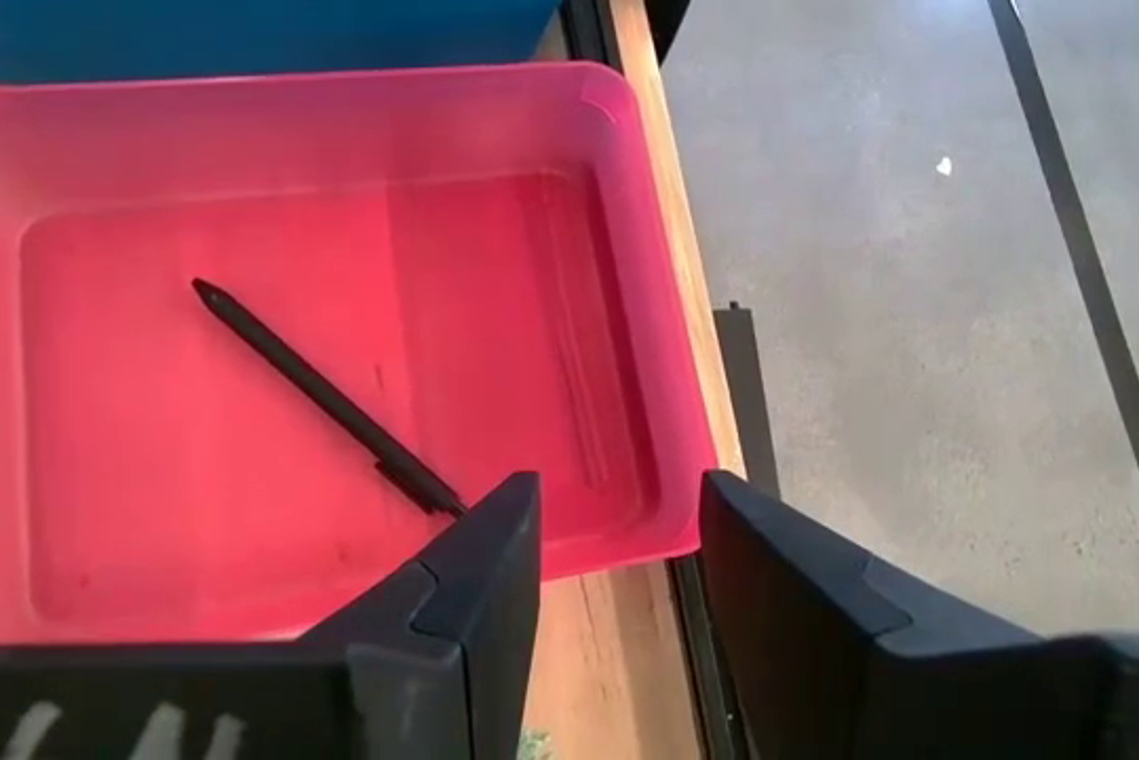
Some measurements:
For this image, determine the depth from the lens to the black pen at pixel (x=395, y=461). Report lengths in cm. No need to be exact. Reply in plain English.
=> About 28 cm.
